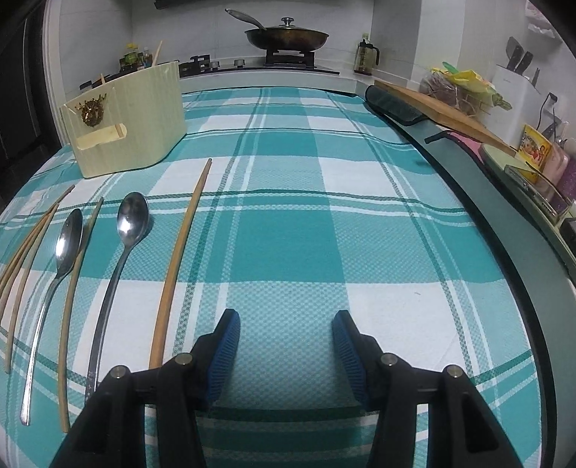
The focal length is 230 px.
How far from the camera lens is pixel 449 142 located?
0.752 feet

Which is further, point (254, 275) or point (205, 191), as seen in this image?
point (205, 191)

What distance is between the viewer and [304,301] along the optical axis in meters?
0.132

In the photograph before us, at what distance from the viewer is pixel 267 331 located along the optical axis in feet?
0.387

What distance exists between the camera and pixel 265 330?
118 millimetres

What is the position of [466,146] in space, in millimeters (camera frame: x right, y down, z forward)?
(213, -110, 202)

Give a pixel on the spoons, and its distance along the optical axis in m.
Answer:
(129, 225), 0.153 m

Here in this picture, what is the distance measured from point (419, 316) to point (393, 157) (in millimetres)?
234

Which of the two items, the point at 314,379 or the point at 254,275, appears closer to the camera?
the point at 314,379

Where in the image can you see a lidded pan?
(287,37)

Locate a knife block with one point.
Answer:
(516, 79)

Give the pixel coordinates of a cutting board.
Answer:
(440,109)

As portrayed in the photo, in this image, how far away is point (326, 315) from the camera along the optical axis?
12.6 cm

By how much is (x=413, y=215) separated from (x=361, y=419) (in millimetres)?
176

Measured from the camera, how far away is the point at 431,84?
0.533 meters

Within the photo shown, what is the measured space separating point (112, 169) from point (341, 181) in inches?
11.42

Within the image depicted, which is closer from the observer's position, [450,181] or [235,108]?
[450,181]

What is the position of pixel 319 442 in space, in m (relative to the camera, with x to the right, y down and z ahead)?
(0.016, 0.098, 0.075)

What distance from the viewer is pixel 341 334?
10.3 centimetres

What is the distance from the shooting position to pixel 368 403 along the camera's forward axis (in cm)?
5.9

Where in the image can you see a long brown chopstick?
(179, 256)

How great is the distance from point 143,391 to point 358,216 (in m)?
0.187

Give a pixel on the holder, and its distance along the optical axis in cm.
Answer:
(127,119), 19.5 cm
